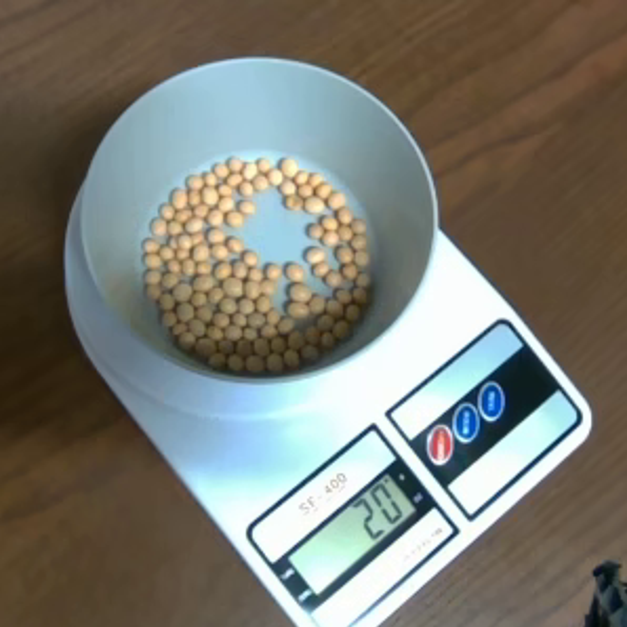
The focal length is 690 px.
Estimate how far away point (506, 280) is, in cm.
31.6
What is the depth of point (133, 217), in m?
0.260
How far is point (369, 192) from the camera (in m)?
0.265
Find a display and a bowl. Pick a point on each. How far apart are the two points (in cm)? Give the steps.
Display: at (371, 518), depth ≈ 27.0 cm
Bowl: at (253, 108), depth ≈ 25.9 cm
Offset across the image ≈ 16.4 cm
Depth offset = 27.0 - 25.9 = 1.1 cm
Distance = √(offset across the image² + depth offset²) = √(16.4² + 1.1²) = 16.4 cm
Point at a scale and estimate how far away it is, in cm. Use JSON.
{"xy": [352, 466], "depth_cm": 27.2}
